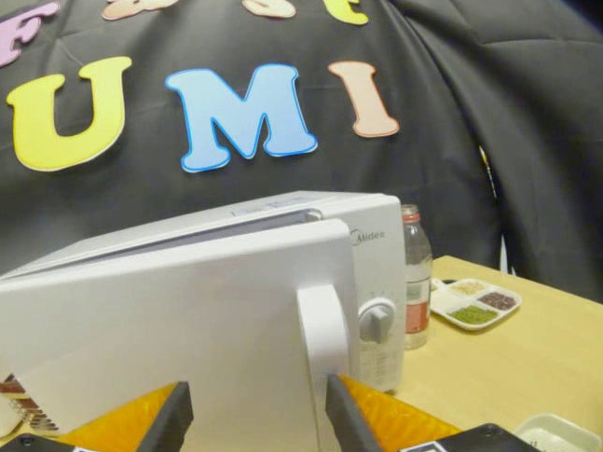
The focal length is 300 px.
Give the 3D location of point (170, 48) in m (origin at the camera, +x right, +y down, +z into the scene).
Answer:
(-0.326, -0.564, 0.621)

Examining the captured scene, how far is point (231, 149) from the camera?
2.223ft

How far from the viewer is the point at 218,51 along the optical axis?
67.6 cm

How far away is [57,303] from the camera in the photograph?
0.451 ft

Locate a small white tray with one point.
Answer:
[557,440]

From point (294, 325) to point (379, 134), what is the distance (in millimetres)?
818

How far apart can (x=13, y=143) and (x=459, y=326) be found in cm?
103.2

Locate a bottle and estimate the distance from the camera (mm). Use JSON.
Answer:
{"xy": [417, 280], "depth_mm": 376}

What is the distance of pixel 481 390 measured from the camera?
27.4 centimetres

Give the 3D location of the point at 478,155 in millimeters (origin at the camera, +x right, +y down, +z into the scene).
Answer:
(647, -299, 913)

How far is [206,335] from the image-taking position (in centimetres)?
15.4

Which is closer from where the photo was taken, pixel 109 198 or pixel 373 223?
pixel 373 223

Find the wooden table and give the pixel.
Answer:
[553,368]

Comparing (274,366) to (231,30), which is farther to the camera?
(231,30)

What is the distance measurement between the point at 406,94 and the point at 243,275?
100.3cm

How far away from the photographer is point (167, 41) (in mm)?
617

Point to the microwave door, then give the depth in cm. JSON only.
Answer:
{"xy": [161, 350], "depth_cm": 15.2}

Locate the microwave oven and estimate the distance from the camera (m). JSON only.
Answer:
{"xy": [217, 322], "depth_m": 0.153}

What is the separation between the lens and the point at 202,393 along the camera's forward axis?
16.3 cm

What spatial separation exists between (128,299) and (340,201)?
0.584ft

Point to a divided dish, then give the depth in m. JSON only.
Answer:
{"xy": [476, 303], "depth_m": 0.472}

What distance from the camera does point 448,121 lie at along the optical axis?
2.970ft
